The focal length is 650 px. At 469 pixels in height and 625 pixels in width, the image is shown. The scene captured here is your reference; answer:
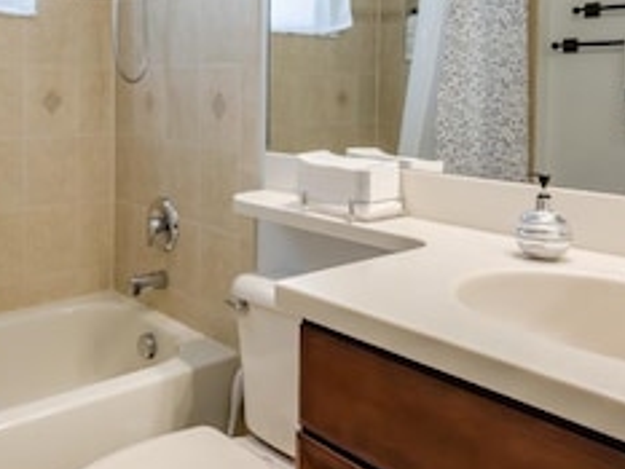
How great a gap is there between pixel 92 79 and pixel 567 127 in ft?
5.32

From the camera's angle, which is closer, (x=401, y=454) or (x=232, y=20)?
(x=401, y=454)

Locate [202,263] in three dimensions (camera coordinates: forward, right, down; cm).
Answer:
(195, -34, 7)

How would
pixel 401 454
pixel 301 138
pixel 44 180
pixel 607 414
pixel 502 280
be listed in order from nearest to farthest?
pixel 607 414, pixel 401 454, pixel 502 280, pixel 301 138, pixel 44 180

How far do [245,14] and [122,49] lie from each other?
70 centimetres

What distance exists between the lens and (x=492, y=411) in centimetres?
75

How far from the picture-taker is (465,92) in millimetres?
1340

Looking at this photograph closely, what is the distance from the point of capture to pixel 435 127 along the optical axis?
4.55ft

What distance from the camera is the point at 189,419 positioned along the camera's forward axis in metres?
1.80

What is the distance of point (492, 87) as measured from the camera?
50.7 inches

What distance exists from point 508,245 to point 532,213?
8 centimetres

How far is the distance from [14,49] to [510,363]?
185 cm

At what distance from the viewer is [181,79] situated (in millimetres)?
1920

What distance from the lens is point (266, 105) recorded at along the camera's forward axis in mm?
1653

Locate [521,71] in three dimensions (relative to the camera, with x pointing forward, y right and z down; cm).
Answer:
(123, 38, -32)

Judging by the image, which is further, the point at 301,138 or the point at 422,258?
the point at 301,138

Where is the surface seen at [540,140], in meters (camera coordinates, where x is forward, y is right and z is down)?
(1.22, 0.40, -0.18)

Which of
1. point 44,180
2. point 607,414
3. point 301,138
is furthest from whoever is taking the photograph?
point 44,180

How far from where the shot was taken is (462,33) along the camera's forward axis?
133 centimetres

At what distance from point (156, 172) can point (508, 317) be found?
4.46 ft

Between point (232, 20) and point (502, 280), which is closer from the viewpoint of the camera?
point (502, 280)

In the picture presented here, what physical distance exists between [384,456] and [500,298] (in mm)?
302

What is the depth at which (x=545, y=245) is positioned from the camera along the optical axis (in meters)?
1.09
